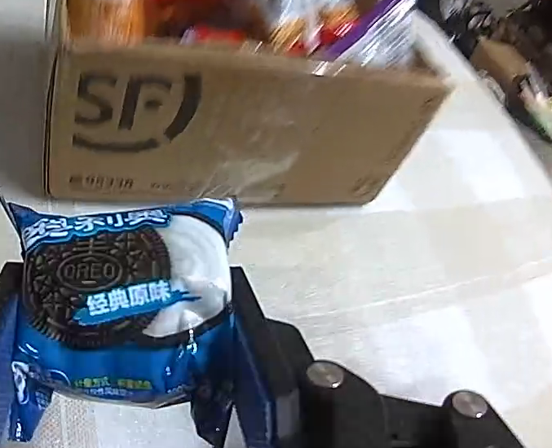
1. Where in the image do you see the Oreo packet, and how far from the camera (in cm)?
126,290, 10.5 cm
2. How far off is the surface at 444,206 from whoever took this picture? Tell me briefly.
I'd say 40.6 cm.
